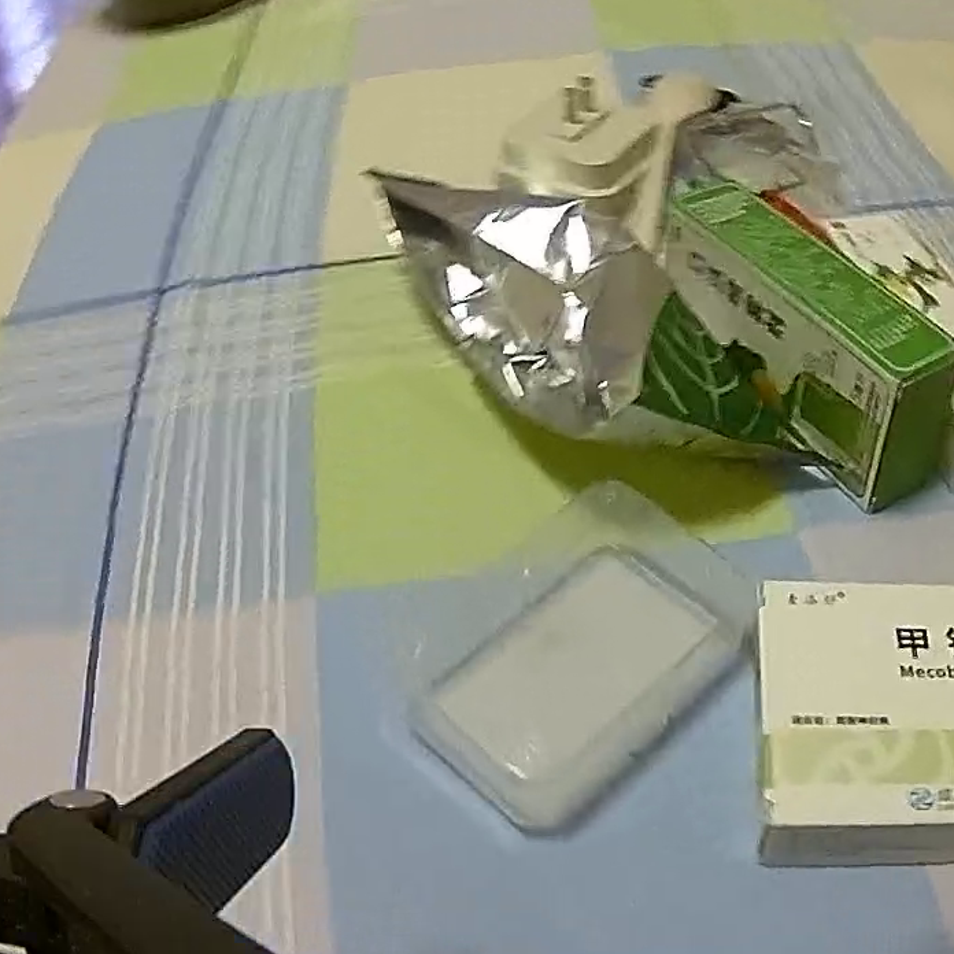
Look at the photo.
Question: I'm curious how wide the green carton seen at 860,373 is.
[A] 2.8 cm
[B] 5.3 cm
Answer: [B] 5.3 cm

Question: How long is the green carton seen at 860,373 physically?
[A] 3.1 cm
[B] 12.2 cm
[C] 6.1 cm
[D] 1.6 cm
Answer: [B] 12.2 cm

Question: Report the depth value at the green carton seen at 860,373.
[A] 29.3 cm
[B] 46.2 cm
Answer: [A] 29.3 cm

